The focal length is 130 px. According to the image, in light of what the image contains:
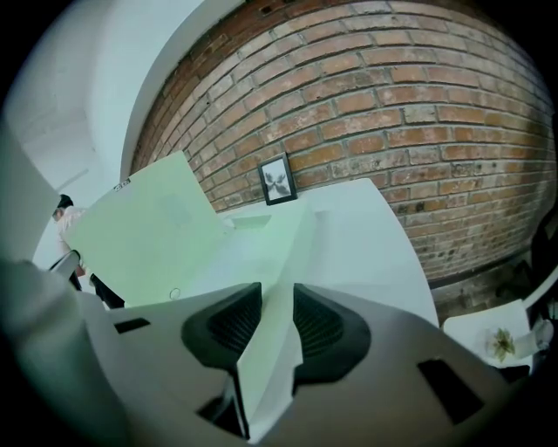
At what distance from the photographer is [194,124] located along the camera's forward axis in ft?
1.366

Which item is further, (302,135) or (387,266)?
(302,135)

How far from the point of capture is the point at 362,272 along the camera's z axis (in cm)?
14.3

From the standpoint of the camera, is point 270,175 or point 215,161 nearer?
point 270,175

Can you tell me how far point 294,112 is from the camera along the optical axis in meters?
0.314

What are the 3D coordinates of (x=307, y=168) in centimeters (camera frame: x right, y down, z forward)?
(8.9, -16.8, 40.3)

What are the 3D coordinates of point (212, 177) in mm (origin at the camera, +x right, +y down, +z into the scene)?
(-308, -199, 548)

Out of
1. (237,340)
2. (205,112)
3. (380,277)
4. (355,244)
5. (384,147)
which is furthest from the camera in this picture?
(205,112)

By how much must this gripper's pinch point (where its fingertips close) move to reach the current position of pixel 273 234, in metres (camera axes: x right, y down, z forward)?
(-0.002, -0.034, 0.079)

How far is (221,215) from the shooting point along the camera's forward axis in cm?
61.8

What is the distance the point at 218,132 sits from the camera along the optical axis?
41.4 centimetres

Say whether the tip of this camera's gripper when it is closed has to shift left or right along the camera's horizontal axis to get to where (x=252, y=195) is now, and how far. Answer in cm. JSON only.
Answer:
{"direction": "left", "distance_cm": 10.6}

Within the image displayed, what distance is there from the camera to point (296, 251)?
0.541ft

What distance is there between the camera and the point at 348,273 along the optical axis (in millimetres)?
151

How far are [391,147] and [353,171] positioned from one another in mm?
133

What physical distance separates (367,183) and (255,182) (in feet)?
1.260

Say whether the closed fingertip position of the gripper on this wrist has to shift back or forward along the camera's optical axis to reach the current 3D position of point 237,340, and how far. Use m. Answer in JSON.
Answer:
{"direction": "back", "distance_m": 0.037}

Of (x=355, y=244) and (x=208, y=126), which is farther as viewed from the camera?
(x=208, y=126)

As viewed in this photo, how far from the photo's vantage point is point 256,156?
1.417ft

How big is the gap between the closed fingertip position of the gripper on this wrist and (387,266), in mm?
143

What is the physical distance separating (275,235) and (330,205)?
18.4 centimetres

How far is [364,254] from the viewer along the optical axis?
163mm

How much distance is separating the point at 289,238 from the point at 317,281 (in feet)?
0.224

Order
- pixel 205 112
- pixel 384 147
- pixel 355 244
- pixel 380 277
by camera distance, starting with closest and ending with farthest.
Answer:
pixel 380 277
pixel 355 244
pixel 384 147
pixel 205 112

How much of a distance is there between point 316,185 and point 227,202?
42.4 centimetres

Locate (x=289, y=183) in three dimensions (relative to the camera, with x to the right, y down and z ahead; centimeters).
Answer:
(2.9, -11.8, 40.5)

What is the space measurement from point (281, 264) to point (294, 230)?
0.177 ft
